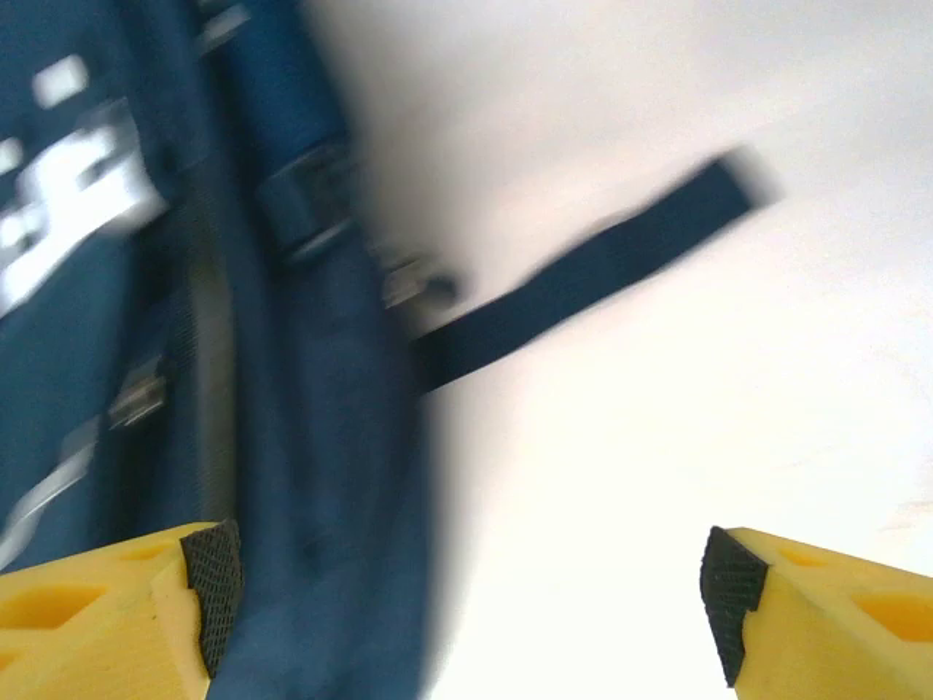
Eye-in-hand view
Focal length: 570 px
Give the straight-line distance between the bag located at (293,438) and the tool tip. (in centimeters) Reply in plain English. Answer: From the end effector fingertips to the bag located at (293,438) it is 11.2 centimeters.
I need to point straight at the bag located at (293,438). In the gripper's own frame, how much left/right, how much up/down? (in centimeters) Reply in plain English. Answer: Aligning the claw with the bag located at (293,438) in the gripper frame takes 5.9 centimeters left and 3.9 centimeters down.
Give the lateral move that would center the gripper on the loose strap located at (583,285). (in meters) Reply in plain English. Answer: The lateral shift required before the jaws line up with the loose strap located at (583,285) is 0.045 meters right.
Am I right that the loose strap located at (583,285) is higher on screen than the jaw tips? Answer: Yes.
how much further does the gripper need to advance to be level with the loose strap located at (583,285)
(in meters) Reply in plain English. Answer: The remaining forward travel before the fingers are even with the loose strap located at (583,285) is 0.147 meters.
